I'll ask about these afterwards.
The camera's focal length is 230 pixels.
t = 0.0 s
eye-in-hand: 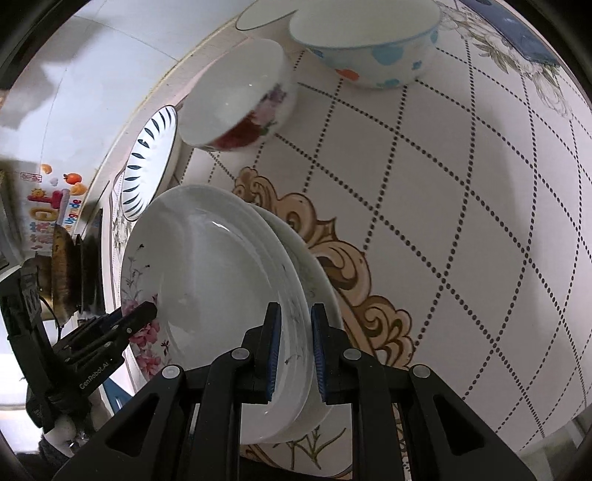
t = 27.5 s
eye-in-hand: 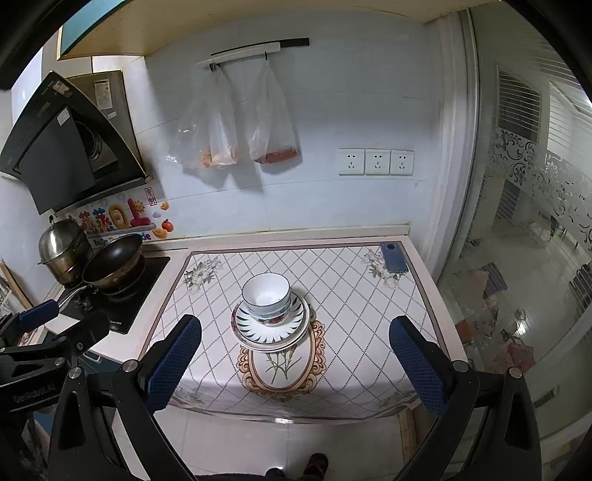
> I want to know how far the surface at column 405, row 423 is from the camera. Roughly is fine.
Around 84 cm.
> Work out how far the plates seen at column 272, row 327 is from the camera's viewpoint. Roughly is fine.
Around 56 cm.
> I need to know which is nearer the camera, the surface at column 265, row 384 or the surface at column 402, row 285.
The surface at column 265, row 384.
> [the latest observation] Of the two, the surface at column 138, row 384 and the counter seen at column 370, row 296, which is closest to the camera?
The surface at column 138, row 384.
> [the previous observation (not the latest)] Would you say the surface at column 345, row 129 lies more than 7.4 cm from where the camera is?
Yes.
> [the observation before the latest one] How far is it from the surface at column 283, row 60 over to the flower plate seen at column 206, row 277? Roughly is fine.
Around 17 cm.
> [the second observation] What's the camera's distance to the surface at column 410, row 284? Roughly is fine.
Around 65 cm.
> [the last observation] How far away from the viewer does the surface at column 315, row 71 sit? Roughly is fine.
Around 52 cm.
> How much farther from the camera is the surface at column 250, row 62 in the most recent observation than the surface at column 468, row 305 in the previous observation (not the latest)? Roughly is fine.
38 cm.
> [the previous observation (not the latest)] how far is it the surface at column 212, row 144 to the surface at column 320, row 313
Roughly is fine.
Around 14 cm.
